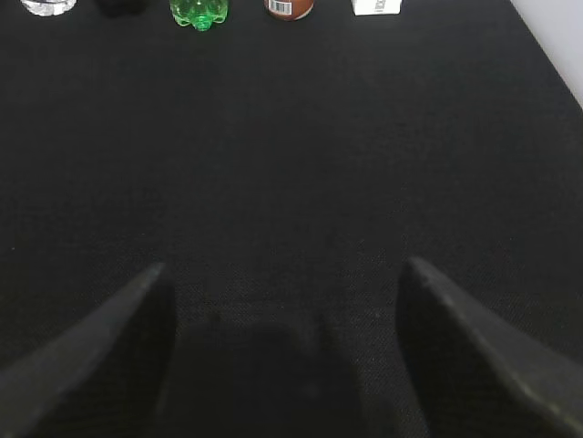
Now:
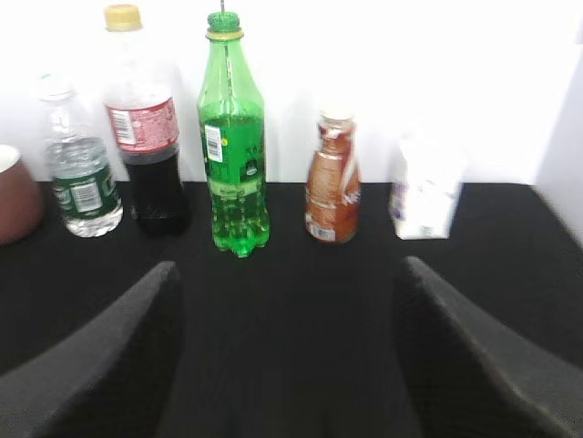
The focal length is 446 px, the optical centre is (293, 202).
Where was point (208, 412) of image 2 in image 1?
[181, 129]
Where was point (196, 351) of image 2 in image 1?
[167, 93]
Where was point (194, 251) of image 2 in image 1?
[157, 25]
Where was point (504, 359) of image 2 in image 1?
on the gripper
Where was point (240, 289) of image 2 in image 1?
[202, 52]
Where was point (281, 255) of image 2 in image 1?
[237, 27]
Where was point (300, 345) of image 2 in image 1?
[253, 87]
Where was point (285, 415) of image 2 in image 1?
[242, 129]
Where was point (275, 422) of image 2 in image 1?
[234, 133]
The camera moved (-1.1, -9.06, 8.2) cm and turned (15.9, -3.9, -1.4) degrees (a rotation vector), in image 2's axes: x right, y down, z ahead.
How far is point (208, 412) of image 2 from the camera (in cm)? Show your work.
Match in image 1: (181, 129)
Lens distortion: small
With the camera's turn undone = (181, 129) rotated by (-15.9, 3.9, 1.4) degrees = (214, 252)
Shift in y = 252 − 412 = -160 px
Pixels from centre = 252 − 202 = 50 px
Depth = (focal length × move down − pixels from centre × move ahead) ÷ shift = (446 × (-9.06) − 50 × 8.2) ÷ (-160) = (-4040.76 − 410) ÷ (-160) = -4450.76 ÷ (-160) = 27.8 cm
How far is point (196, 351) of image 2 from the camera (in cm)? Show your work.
Match in image 1: (167, 93)
Lens distortion: small
With the camera's turn undone = (167, 93) rotated by (-15.9, 3.9, 1.4) degrees = (204, 217)
Shift in y = 217 − 351 = -134 px
Pixels from centre = 217 − 202 = 15 px
Depth = (focal length × move down − pixels from centre × move ahead) ÷ shift = (446 × (-9.06) − 15 × 8.2) ÷ (-134) = (-4040.76 − 123) ÷ (-134) = -4163.76 ÷ (-134) = 31.1 cm
